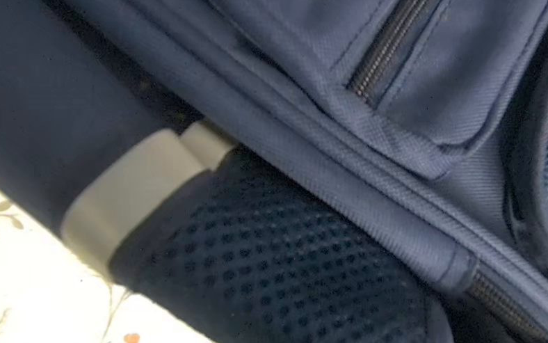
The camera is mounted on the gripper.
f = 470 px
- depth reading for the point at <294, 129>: 10 cm.
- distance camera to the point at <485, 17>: 13 cm.
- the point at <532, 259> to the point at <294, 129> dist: 7 cm.
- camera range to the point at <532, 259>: 11 cm.
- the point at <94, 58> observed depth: 10 cm.
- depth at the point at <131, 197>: 9 cm.
